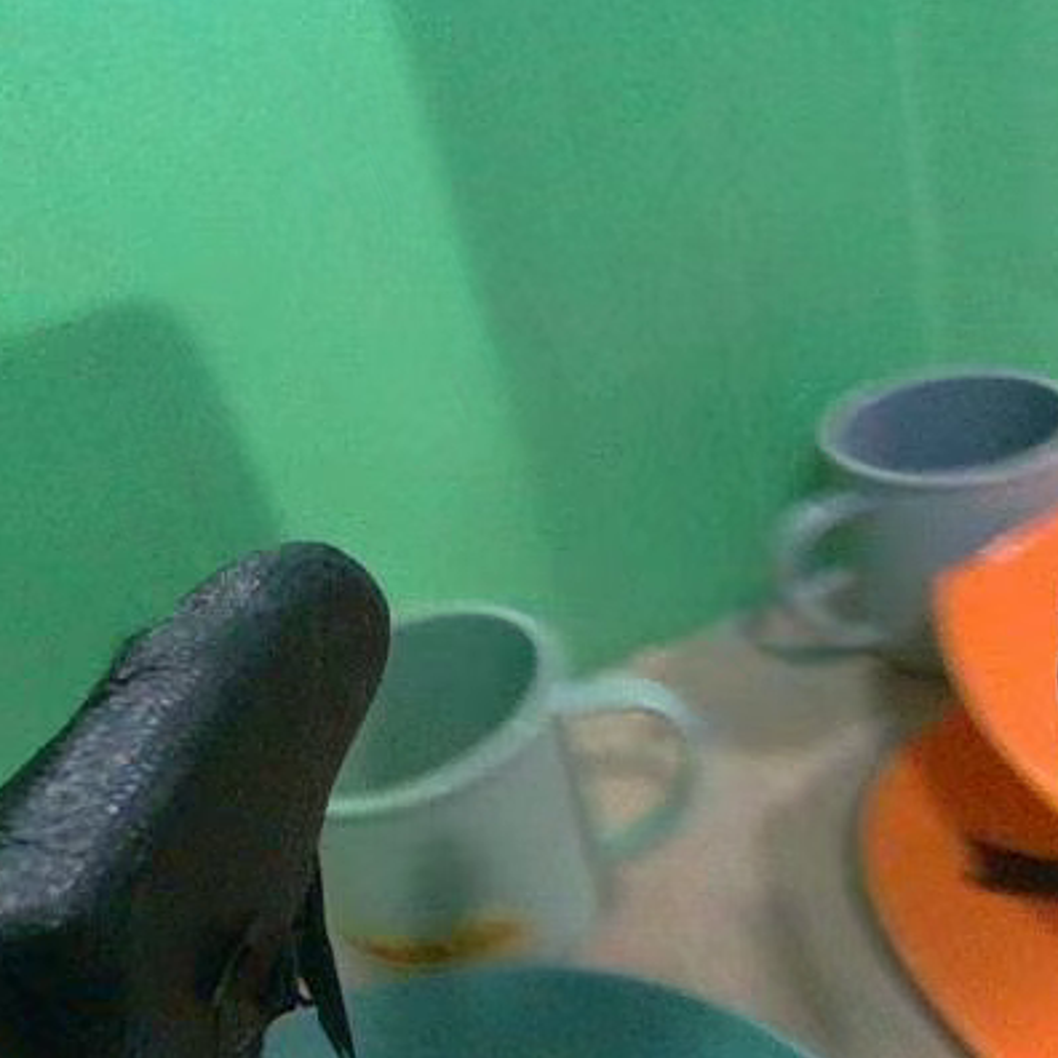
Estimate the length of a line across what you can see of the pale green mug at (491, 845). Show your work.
Physical span: about 7.8 cm
Edges: (447, 965), (562, 655)
Span in pixels = sqrt((562 - 447)^2 + (965 - 655)^2) = 331 px
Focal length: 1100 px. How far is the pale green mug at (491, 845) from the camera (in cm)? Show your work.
Distance = focal length * physical span / span in pixels = 1100 * 7.8 / 331 = 25.9 cm
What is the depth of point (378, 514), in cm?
33.9
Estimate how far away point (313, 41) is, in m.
0.285
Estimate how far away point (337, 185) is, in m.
0.301
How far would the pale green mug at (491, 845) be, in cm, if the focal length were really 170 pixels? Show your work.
Distance = focal length * physical span / span in pixels = 170 * 7.8 / 331 = 4.0 cm
